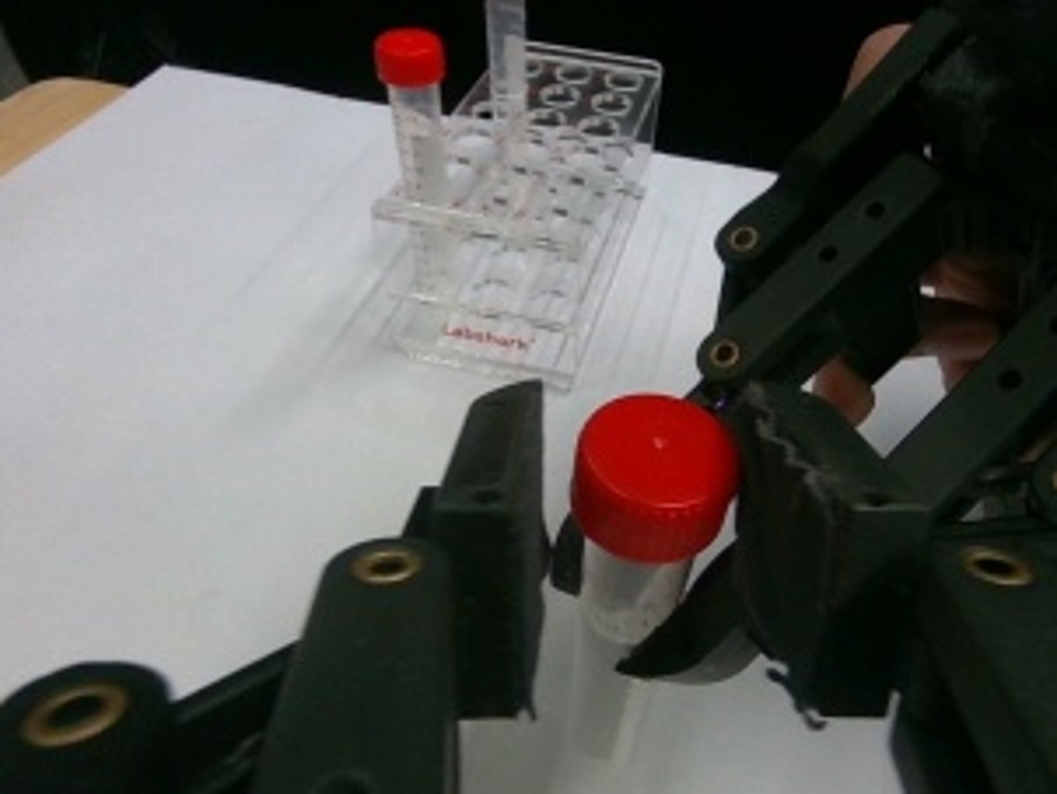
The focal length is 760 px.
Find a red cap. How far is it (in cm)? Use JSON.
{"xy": [652, 456], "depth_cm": 10.0}
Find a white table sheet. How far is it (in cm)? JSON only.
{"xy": [134, 421], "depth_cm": 29.6}
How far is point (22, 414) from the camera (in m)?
0.295
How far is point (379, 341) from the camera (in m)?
0.334
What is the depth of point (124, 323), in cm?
33.2
